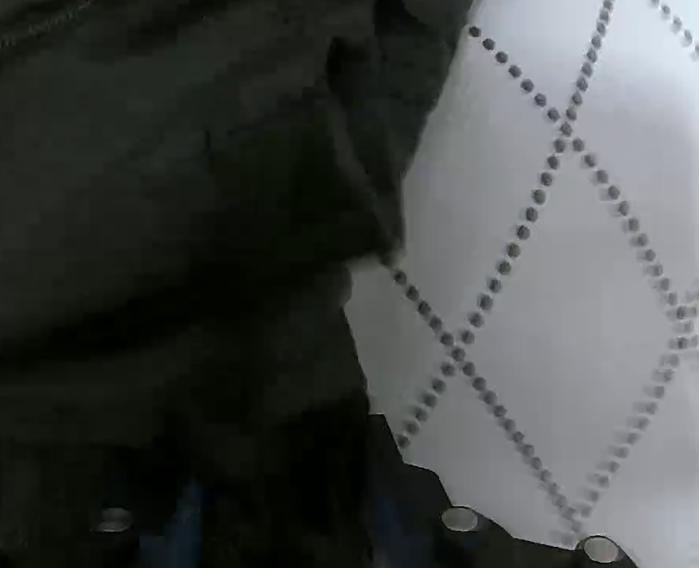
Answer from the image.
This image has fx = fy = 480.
From where the picture was taken, the point at <30, 86> is about 82 mm away.
The range from the camera to the point at <118, 13> is 83 mm.
From the lens, the point at <82, 23> is about 82 mm away.
In camera coordinates, the point at <276, 132> has a depth of 92 mm.
The point at <66, 69> and the point at <186, 175> sit about 39 mm from each other.
From the lens, the point at <66, 69> is about 83 mm away.
